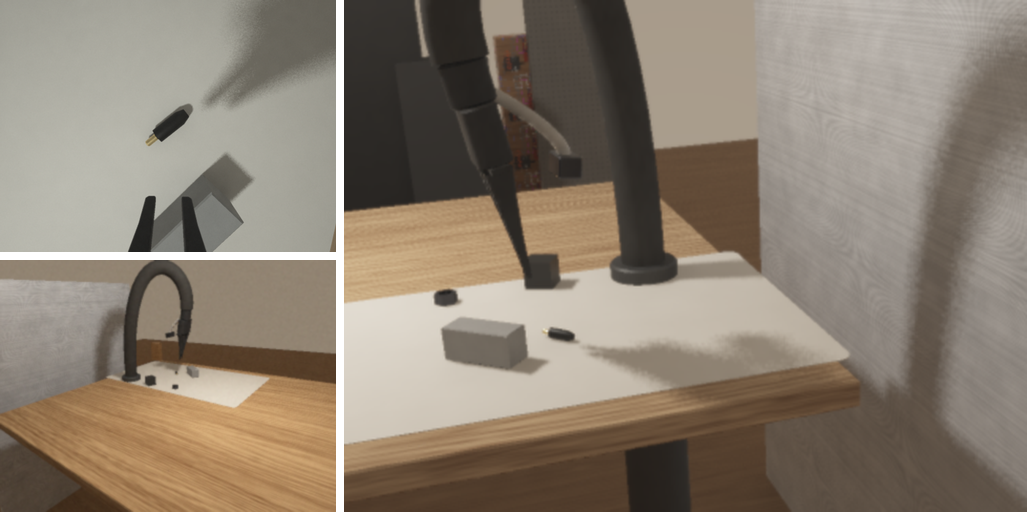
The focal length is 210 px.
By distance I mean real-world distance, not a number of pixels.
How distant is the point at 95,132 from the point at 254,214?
0.159m

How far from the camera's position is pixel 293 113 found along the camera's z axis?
0.601 feet

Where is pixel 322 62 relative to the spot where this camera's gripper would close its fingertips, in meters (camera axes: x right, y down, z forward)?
(0.128, -0.090, 0.072)

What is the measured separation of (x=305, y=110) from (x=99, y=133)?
0.177 meters

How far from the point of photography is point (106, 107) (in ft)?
0.586

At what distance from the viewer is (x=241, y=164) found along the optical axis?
188 millimetres

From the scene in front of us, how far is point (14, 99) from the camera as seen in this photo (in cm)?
17.6

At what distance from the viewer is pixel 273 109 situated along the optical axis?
0.182 metres

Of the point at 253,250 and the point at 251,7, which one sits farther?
the point at 253,250

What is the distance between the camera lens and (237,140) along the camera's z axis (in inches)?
7.28

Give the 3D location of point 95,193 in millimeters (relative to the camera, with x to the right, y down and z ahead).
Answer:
(-64, 60, 188)

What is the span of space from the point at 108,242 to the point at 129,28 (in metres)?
0.187

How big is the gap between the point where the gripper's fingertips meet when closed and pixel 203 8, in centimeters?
14.8

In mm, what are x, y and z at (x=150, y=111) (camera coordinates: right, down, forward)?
(-15, -12, 180)

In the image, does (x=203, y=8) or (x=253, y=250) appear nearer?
(x=203, y=8)

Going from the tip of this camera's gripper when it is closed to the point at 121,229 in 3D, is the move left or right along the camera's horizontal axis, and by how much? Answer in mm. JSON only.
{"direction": "left", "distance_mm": 42}

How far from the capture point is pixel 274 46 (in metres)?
0.175

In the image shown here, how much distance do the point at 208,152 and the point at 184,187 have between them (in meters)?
0.037

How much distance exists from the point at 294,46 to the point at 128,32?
13.5 centimetres

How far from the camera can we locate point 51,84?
0.575ft

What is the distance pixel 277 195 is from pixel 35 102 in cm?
22.3

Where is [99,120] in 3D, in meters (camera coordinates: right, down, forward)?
(-0.057, -0.004, 0.180)

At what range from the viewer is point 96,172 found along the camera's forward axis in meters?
0.186

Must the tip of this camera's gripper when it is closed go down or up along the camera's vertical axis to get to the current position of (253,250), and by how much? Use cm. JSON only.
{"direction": "down", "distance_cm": 7.8}

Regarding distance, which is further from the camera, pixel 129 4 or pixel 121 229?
pixel 121 229
